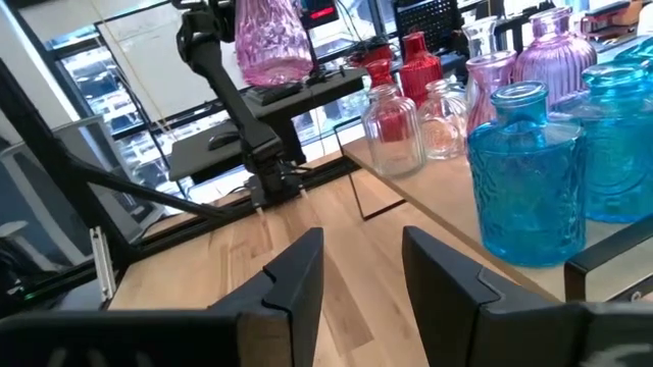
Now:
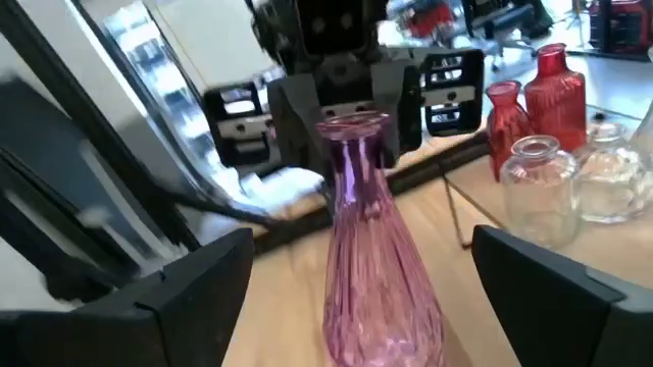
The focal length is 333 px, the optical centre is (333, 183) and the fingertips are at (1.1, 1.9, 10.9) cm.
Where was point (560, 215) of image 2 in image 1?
[411, 155]
